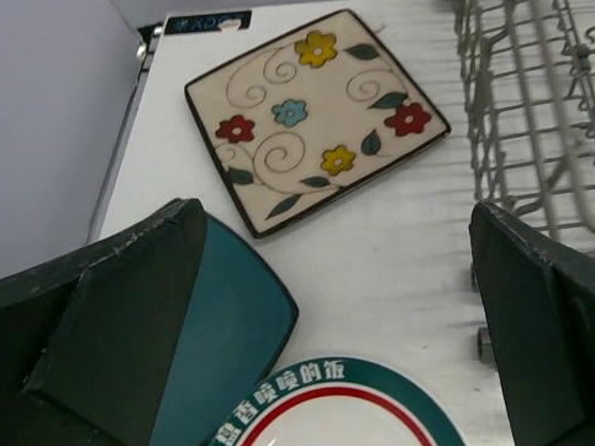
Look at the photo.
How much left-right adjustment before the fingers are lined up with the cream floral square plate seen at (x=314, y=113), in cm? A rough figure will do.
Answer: 4 centimeters left
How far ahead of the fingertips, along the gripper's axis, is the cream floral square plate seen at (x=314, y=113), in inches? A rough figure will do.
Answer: 11 inches
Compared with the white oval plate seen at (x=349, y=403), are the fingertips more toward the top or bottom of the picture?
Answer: top
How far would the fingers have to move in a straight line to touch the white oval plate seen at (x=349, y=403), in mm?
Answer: 261 millimeters
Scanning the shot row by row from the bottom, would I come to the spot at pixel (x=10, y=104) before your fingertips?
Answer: no
